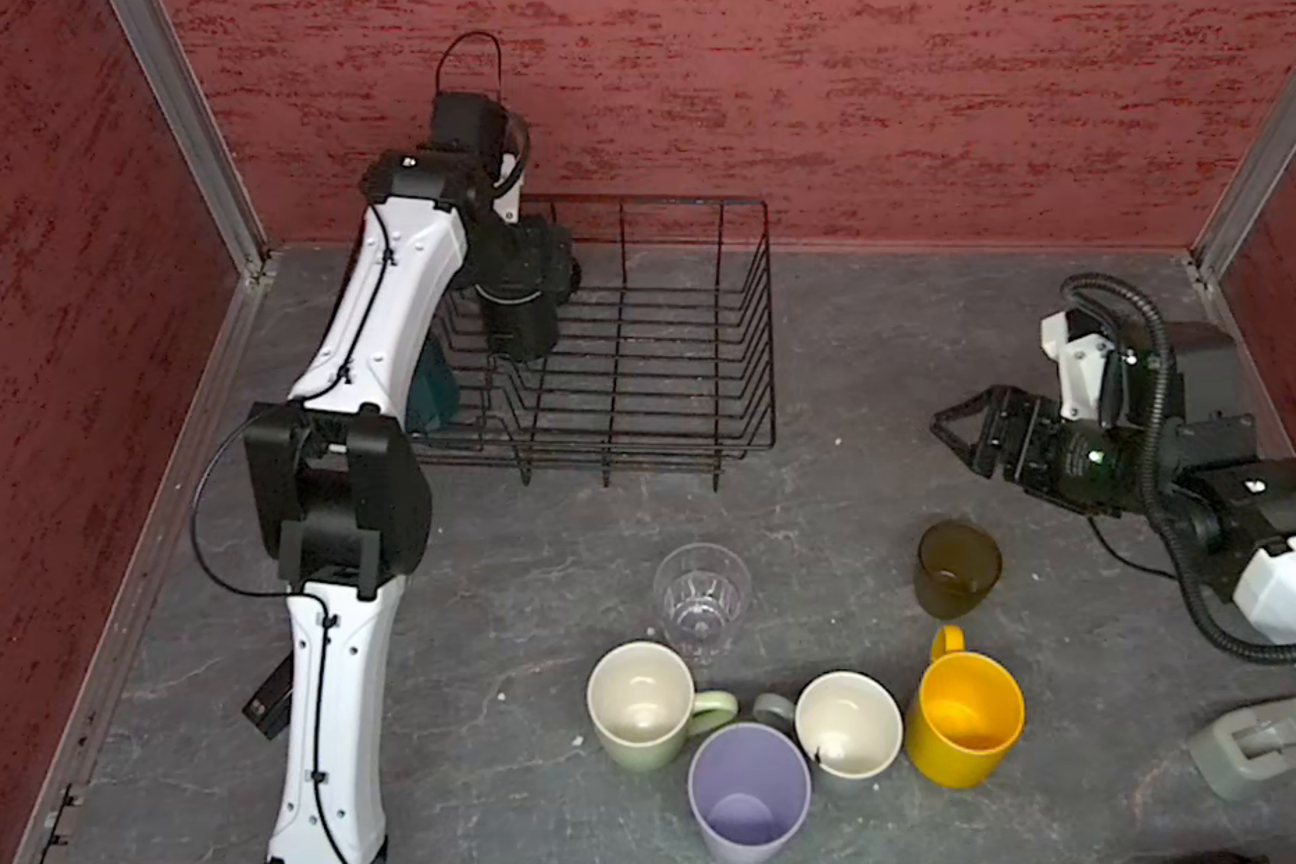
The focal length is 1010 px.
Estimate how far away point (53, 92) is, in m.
0.88
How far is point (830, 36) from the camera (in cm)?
103.6
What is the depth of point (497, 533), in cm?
99.4
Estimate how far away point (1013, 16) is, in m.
1.02
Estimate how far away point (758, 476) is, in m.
1.04
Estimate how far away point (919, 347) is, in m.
1.16
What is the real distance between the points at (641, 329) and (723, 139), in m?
0.23
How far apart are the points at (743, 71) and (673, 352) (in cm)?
31.4
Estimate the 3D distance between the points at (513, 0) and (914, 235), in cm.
56.3
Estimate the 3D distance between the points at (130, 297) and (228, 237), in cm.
23.6
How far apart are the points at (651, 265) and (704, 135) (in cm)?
17.9
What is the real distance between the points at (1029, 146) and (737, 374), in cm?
43.0
